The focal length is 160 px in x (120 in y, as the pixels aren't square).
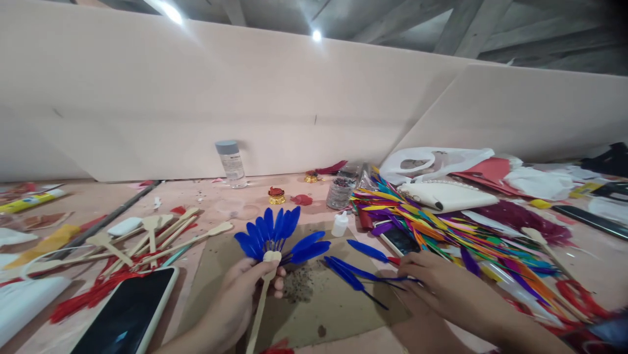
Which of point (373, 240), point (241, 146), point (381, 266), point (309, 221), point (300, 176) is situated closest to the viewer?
point (381, 266)

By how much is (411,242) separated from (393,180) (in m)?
0.300

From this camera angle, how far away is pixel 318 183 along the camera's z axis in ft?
1.973

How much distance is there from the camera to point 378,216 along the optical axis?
0.419 m

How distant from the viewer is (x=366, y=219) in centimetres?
40.0

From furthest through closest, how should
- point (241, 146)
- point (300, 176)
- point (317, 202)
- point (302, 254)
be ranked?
point (300, 176)
point (241, 146)
point (317, 202)
point (302, 254)

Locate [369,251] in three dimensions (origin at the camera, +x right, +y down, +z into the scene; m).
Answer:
(0.130, 0.204, 0.335)

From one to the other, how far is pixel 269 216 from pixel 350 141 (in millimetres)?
474

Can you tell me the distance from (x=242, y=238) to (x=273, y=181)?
0.340m

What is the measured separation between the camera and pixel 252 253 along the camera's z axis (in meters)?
0.260

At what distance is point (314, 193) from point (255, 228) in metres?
0.268

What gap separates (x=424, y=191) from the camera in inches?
18.04

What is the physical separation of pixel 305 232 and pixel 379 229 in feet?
0.597

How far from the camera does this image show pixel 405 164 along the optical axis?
672mm

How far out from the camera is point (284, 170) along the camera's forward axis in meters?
0.647

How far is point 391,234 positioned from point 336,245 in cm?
13.8

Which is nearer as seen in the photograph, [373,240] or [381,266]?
[381,266]

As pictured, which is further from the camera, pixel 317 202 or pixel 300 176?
pixel 300 176

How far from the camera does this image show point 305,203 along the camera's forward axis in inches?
18.68

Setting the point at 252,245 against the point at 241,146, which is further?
the point at 241,146

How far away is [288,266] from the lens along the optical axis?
0.295m

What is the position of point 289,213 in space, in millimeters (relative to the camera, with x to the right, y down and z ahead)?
(-41, 96, 326)

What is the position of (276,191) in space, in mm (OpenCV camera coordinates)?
(-96, 49, 464)
